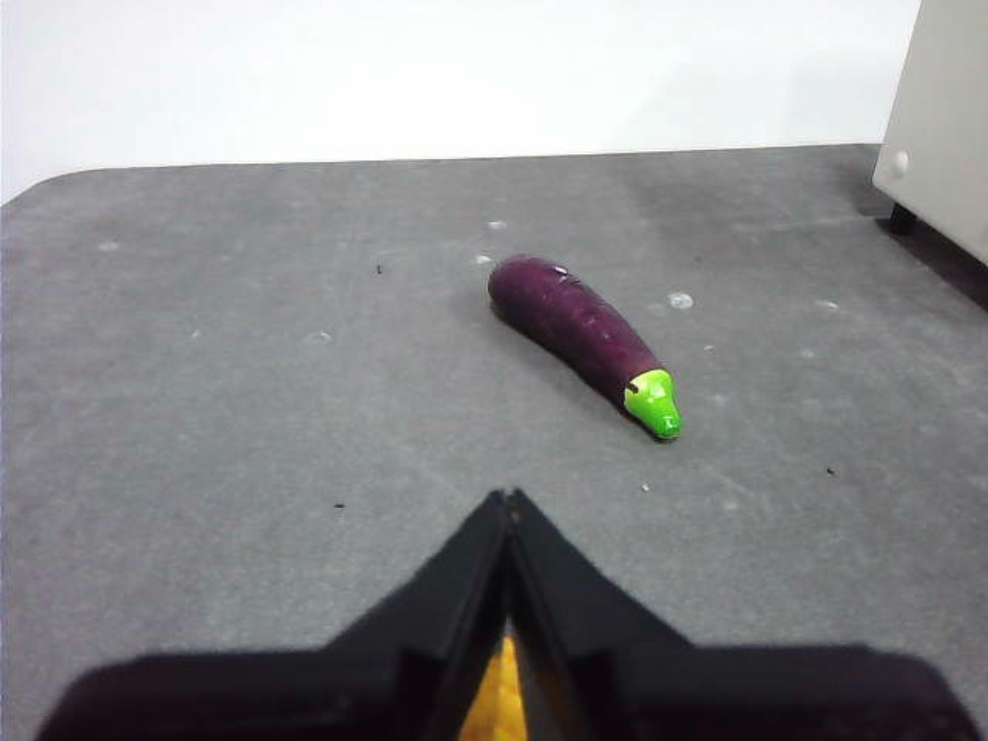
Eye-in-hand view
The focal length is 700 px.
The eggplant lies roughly 25 cm from the fingertips.
